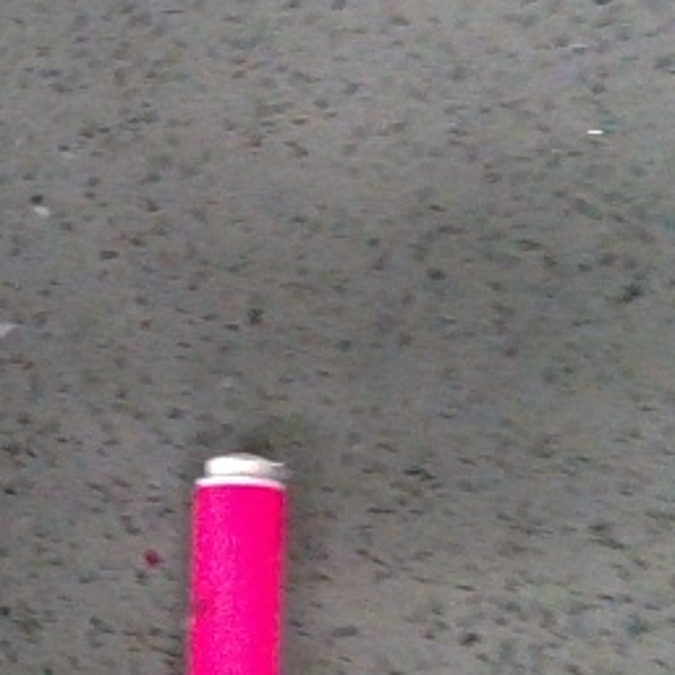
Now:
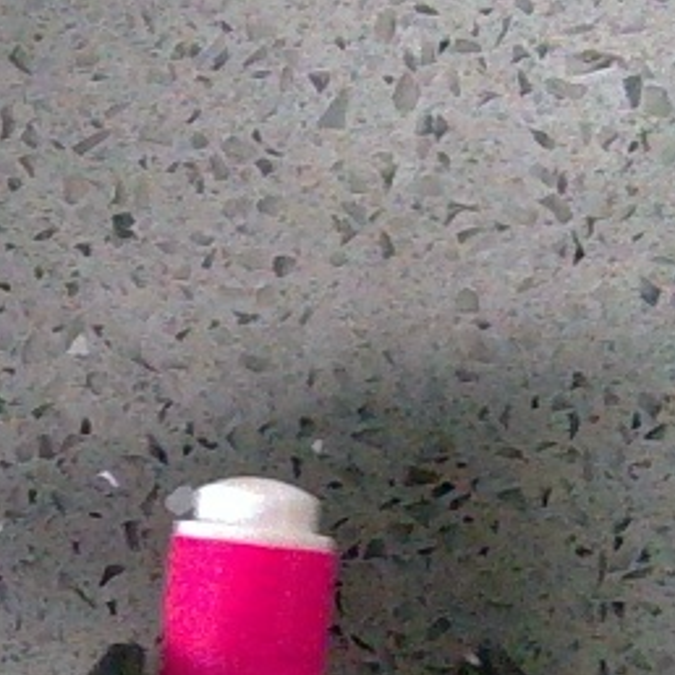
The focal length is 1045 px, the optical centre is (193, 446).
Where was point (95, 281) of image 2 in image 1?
[235, 345]
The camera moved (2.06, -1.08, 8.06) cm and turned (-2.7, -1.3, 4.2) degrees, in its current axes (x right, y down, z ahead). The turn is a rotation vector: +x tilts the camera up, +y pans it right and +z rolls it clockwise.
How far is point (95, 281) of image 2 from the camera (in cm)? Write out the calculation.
Same point in image 1: (235, 345)
Lens distortion: small
Without the rotation = (235, 345) rotated by (2.7, 1.3, -4.2) degrees = (250, 291)
Shift in x = 250 - 95 = 155 px
Pixels from centre = 250 - 193 = 57 px
Depth = (focal length * move right - pixels from centre * move ahead) / shift = (1045 * 2.06 - 57 * 8.06) / 155 = (2152.7 - 459.42) / 155 = 1693.28 / 155 = 10.9 cm
